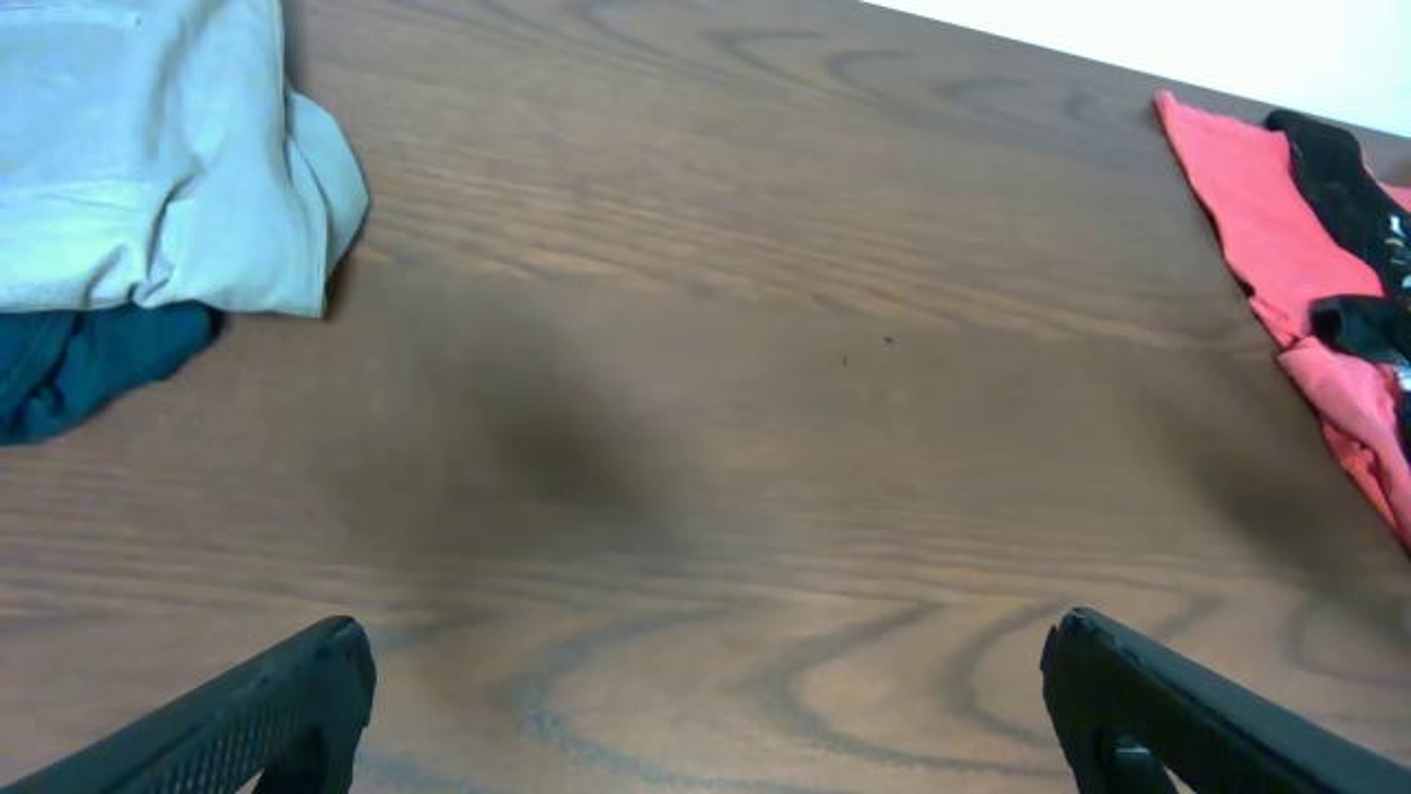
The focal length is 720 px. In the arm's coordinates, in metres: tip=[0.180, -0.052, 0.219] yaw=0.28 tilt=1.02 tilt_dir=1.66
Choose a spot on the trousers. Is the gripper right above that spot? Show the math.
Trousers: pixel (155, 155)
Where the gripper would land: (537, 759)
Gap right in the picture ≈ -0.190 m
Gap up in the picture ≈ 0.215 m
Picture right, in the arm's axes = (cos(yaw), sin(yaw)) = (cos(0.28), sin(0.28)) = (0.961, 0.276)
Picture up, in the arm's axes = (-sin(yaw), cos(yaw)) = (-0.276, 0.961)
Move = gap right × picture right + gap up × picture up = -0.190 × (0.961, 0.276) + 0.215 × (-0.276, 0.961) = (-0.242, 0.154) m
Goal = tip + move = (0.180, -0.052) + (-0.242, 0.154) = (-0.062, 0.102) m
Distance to move = √((-0.242)² + 0.154²) = 0.287 m
Lined up (within 0.02 m)? 0.287 ≥ 0.02, so no
